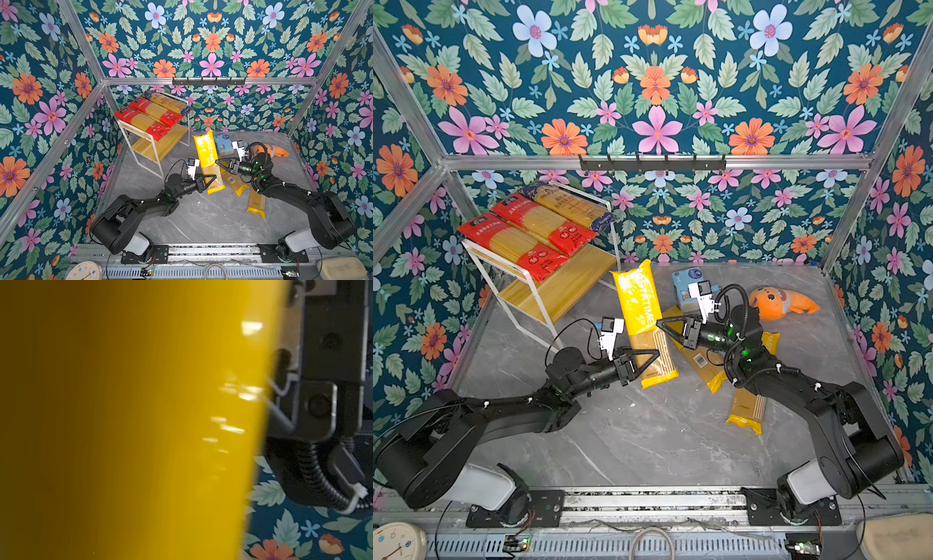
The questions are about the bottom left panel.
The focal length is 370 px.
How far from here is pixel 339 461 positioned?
0.809 feet

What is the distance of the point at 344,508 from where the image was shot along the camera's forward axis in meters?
0.26

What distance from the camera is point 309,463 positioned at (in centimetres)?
24.2

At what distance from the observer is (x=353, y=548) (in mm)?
759

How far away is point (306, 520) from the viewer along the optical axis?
752 mm

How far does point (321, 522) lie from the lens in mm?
751

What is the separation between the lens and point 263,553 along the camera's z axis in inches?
30.51

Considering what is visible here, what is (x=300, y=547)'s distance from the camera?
0.77 metres
